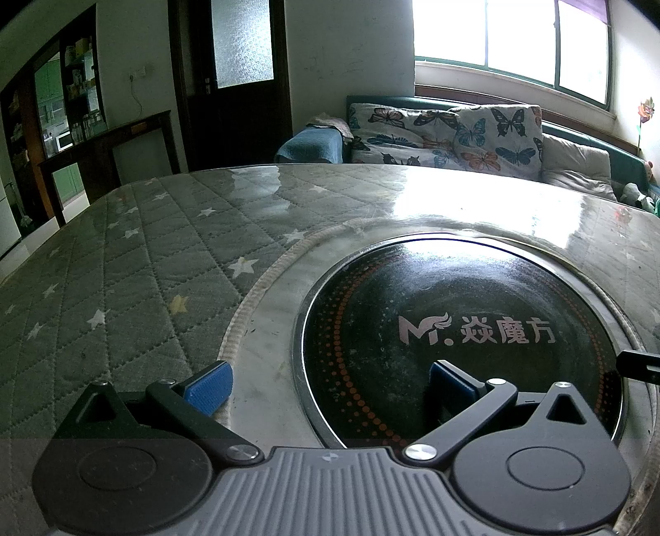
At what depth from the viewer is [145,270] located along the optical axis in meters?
0.247

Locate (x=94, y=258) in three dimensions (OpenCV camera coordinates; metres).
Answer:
(-0.273, -0.038, 0.274)

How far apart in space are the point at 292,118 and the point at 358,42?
661 mm

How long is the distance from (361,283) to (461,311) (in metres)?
0.073

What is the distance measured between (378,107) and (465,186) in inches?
54.72

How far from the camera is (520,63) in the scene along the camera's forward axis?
166.6 cm

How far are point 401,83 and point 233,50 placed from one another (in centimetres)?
135.3

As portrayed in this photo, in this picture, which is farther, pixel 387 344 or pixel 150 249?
pixel 150 249

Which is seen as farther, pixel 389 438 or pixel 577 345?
pixel 577 345

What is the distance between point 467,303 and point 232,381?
145 mm

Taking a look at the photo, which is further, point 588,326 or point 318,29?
point 318,29

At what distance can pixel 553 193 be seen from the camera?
381 mm

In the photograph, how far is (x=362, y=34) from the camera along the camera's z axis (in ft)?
4.406

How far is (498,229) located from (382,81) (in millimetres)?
1748

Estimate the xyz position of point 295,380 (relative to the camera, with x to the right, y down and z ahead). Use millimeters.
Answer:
(-20, 48, 159)

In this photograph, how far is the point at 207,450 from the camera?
6.2 centimetres

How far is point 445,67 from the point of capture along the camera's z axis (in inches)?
70.87

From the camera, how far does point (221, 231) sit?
0.968ft

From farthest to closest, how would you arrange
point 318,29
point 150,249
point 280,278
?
point 318,29 > point 150,249 > point 280,278

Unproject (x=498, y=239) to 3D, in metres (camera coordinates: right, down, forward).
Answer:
(0.145, -0.046, 0.238)

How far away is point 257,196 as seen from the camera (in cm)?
36.4

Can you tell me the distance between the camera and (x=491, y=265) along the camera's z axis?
0.677ft

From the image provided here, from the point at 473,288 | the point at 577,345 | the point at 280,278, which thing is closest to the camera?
the point at 577,345
